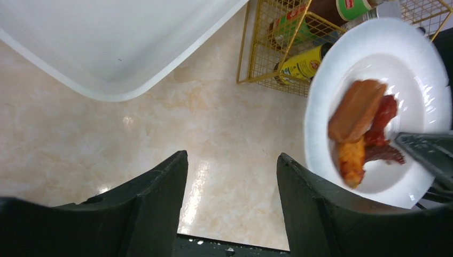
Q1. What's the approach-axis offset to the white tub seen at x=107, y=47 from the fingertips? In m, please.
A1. around 0.209 m

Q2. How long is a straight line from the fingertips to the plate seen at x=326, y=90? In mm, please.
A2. around 111 mm

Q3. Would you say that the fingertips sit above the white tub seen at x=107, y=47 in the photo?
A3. no

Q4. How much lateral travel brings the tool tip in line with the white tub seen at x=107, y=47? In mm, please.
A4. 171 mm to the left

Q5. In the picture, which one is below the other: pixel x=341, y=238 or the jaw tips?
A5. pixel x=341, y=238

